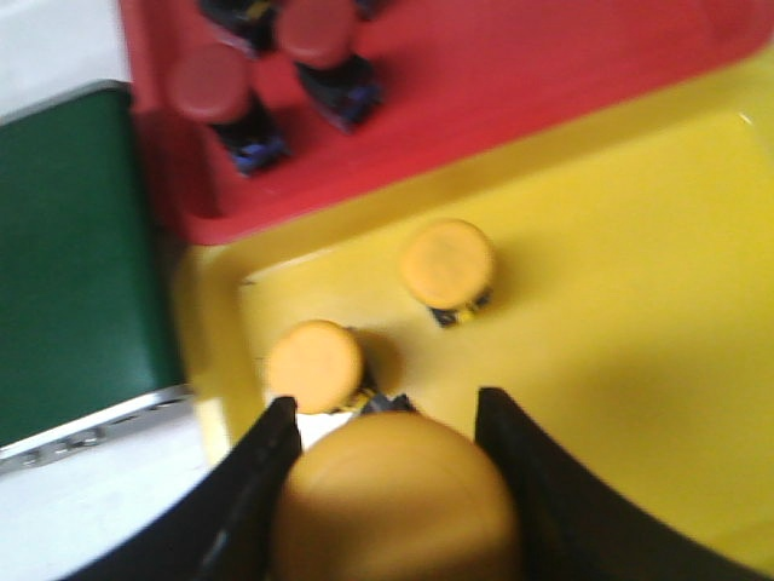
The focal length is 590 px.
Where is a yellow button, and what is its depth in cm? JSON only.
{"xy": [396, 496], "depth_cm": 8.6}
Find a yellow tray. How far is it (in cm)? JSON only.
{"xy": [628, 316], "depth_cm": 30.1}
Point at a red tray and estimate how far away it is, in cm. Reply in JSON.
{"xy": [509, 86], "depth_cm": 33.5}
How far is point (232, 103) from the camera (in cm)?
26.9
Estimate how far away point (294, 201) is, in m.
0.301
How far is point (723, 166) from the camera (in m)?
0.311
